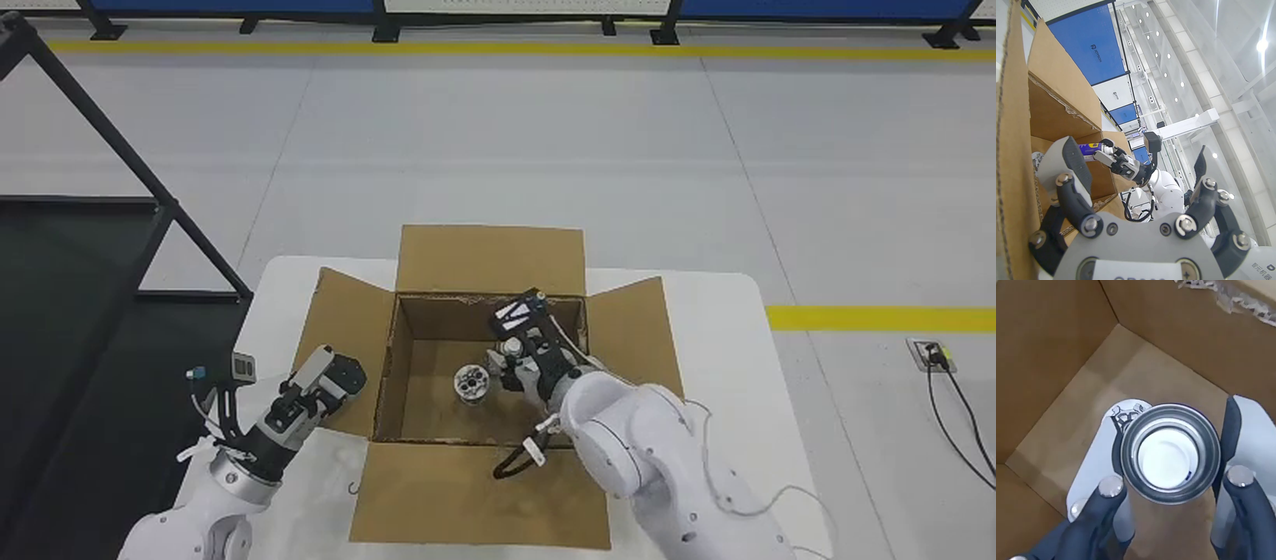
Of the two, the spot at pixel (1108, 379) and the can at (1171, 458), the one nearest the camera is the can at (1171, 458).
Of the two, the spot at pixel (1059, 390) and the box at (1192, 335), the one nearest the camera is the box at (1192, 335).
Of the two, the spot at pixel (1145, 383) and the spot at pixel (1179, 420), the one nearest the camera is the spot at pixel (1179, 420).
